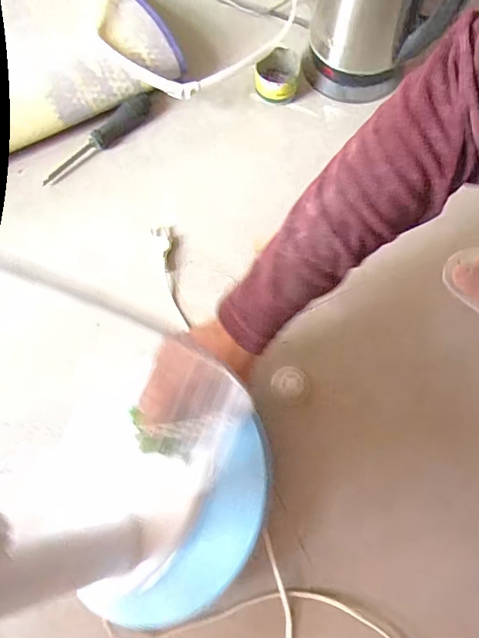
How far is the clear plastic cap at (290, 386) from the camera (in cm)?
51.7
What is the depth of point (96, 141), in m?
0.578
